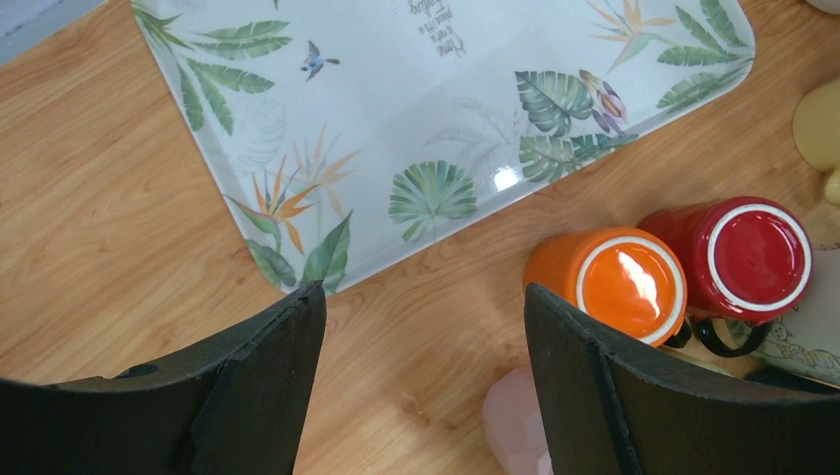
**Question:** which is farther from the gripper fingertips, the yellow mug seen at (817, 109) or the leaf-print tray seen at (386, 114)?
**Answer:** The yellow mug.

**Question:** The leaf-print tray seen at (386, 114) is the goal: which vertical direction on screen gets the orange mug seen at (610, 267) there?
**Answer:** Up.

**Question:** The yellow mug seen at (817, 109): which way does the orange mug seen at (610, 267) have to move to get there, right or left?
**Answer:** Right.

